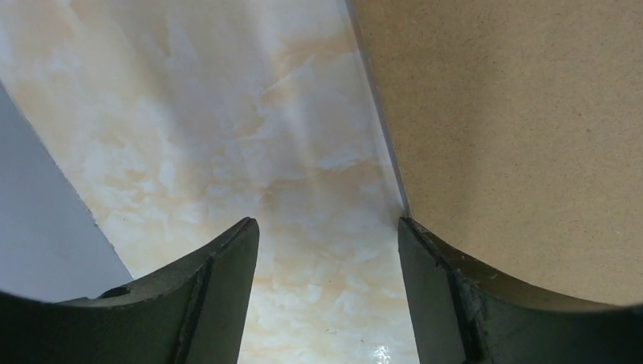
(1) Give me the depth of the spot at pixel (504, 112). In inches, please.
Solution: 4.7 inches
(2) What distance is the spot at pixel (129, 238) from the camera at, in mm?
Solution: 184 millimetres
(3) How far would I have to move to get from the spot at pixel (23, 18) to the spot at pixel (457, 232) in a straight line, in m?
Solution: 0.194 metres
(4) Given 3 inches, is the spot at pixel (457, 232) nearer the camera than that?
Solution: no
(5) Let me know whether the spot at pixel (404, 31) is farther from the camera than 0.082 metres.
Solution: yes
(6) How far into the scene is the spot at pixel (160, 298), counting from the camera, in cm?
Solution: 6.8 centimetres
